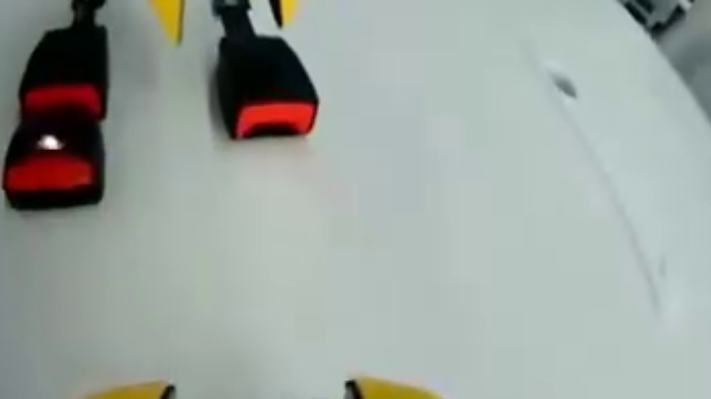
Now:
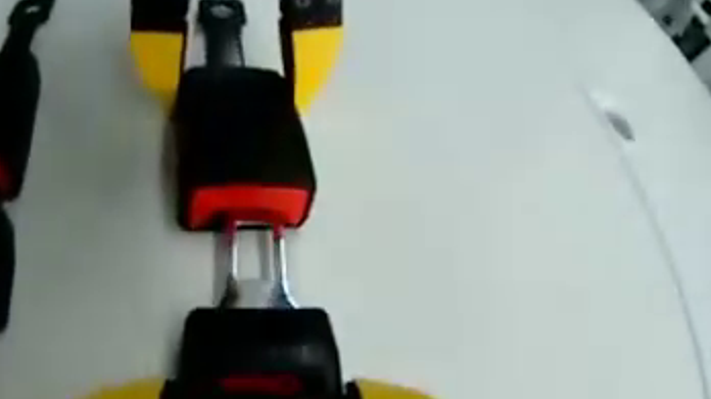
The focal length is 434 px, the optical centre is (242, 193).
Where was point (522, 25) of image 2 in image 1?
[480, 7]
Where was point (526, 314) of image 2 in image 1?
[477, 206]
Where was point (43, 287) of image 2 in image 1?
[127, 179]
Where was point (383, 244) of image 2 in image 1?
[363, 152]
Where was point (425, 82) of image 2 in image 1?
[394, 49]
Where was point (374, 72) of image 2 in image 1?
[354, 42]
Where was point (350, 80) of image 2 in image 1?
[336, 47]
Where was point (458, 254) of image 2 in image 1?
[420, 162]
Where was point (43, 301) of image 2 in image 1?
[128, 188]
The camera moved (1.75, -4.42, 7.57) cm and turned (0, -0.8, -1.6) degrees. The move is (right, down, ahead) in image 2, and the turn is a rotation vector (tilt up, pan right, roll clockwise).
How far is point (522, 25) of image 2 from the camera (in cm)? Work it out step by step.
Same point in image 1: (480, 7)
Lens distortion: too large to triangulate
Estimated depth ≈ 32.2 cm
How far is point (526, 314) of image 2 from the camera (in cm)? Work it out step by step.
Same point in image 1: (477, 206)
Lens distortion: too large to triangulate
Estimated depth ≈ 16.6 cm
